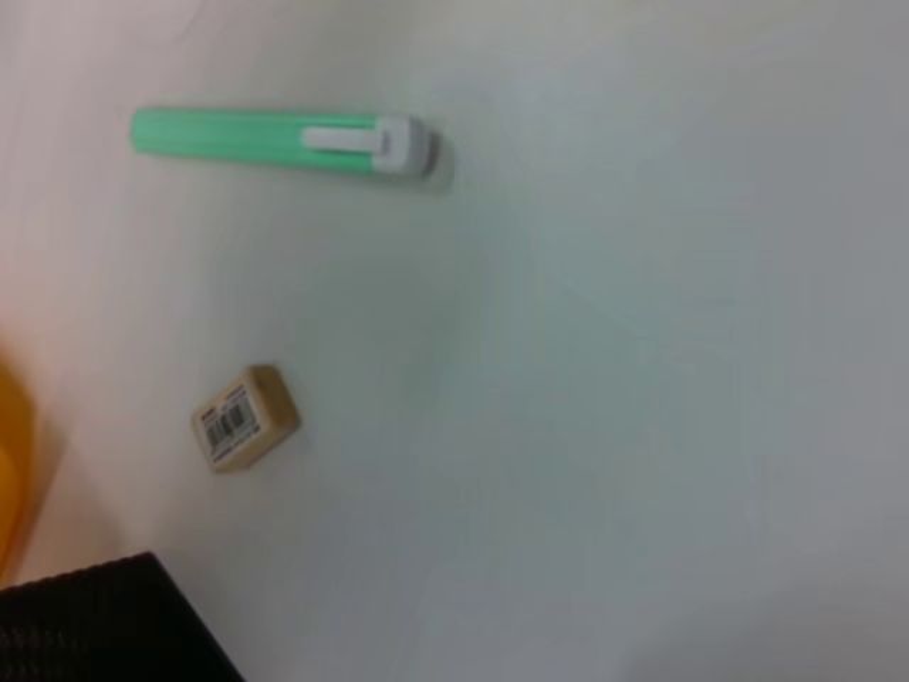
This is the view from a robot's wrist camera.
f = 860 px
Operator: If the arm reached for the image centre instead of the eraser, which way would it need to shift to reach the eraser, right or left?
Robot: left
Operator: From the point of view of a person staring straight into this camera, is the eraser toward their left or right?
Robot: right
